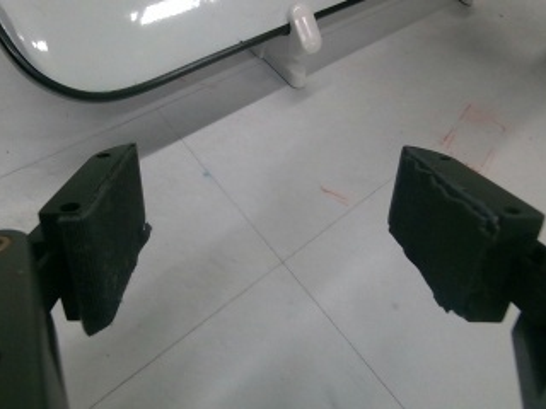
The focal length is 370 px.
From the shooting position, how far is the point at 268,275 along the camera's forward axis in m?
0.145

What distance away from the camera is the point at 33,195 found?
13.8cm

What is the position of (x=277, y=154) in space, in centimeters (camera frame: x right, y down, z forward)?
(0.2, -2.4, 17.4)

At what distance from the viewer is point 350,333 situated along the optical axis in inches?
5.56

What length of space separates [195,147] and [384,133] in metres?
0.098

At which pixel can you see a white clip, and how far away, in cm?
(302, 26), 17.0 cm

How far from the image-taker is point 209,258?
0.143 m

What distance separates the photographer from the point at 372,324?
0.476 ft

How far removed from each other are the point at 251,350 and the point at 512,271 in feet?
0.279

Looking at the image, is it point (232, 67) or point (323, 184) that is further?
point (232, 67)

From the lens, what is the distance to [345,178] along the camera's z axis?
177 mm

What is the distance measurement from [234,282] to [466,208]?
0.086 metres

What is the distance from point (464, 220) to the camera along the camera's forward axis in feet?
0.266

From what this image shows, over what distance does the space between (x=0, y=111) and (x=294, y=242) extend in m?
0.139

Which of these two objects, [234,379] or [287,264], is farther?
[287,264]

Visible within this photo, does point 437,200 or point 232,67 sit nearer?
point 437,200

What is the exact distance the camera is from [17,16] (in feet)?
0.364

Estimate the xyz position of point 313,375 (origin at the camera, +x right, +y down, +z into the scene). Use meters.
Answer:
(0.014, 0.060, 0.131)
